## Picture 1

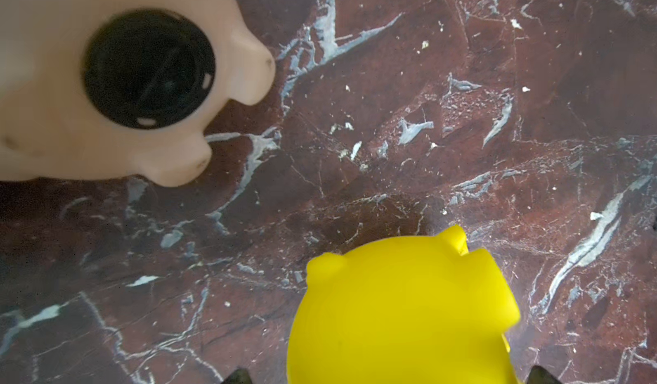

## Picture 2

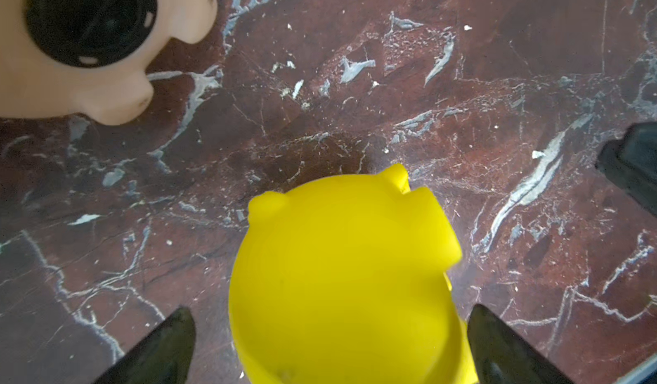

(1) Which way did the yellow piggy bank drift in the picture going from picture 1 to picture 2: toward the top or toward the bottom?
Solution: Toward the top
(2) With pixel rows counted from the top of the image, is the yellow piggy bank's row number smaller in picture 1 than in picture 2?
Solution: No
